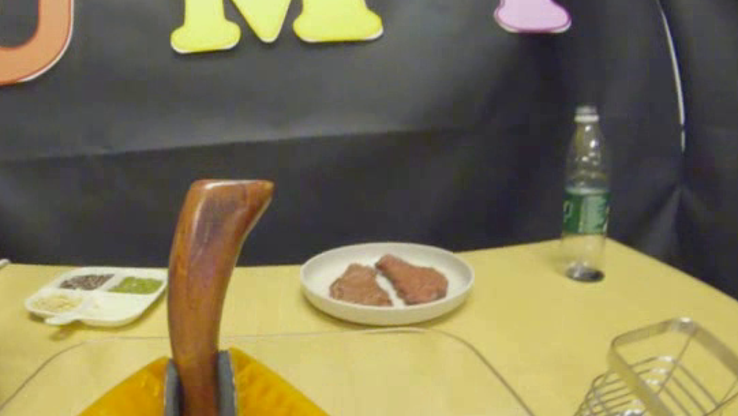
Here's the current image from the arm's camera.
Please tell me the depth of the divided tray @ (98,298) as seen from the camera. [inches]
Close to 16 in.
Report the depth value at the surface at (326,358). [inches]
The camera is 14 in from the surface at (326,358).
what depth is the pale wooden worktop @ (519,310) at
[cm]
Somewhere near 44 cm.
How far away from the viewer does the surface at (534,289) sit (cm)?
Maybe 49 cm.
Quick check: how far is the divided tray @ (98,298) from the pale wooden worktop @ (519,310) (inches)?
18 in
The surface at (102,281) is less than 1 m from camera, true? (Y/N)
Y
